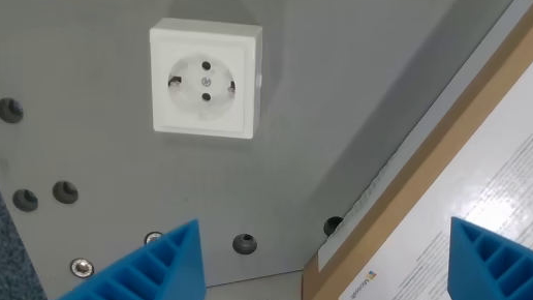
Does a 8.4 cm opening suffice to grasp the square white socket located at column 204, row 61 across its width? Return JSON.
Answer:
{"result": true}
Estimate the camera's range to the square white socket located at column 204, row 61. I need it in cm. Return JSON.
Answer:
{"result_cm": 38.5}
